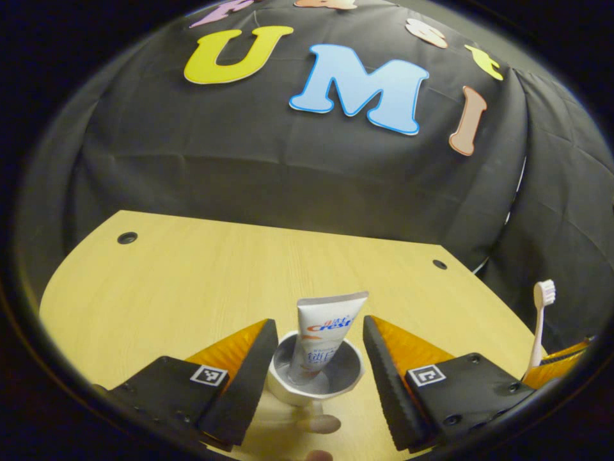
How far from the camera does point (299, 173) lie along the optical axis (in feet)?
1.741

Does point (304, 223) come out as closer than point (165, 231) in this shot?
No

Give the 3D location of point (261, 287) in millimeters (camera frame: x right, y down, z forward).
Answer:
(-80, 112, 340)

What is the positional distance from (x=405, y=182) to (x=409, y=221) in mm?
161

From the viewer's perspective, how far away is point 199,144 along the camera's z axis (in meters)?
0.453

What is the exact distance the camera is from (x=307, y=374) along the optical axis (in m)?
0.154

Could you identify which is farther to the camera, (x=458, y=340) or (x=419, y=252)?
(x=419, y=252)

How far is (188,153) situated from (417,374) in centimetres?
63.1

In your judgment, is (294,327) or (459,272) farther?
(459,272)

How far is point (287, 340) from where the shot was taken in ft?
0.532

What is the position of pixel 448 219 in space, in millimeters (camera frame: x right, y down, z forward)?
(536, -50, 644)

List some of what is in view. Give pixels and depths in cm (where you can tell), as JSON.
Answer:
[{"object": "white cup", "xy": [315, 383]}, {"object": "wooden table", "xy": [169, 288], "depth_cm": 27.3}, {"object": "toothbrush", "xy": [540, 323]}, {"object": "white toothpaste tube", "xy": [323, 333], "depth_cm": 11.9}]

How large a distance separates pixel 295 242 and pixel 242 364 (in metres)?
0.431

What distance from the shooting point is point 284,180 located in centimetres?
53.4

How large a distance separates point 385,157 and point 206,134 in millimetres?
507

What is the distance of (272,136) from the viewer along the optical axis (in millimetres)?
475

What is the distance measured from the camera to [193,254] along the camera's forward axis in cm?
37.4

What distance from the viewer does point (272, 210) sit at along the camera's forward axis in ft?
1.860
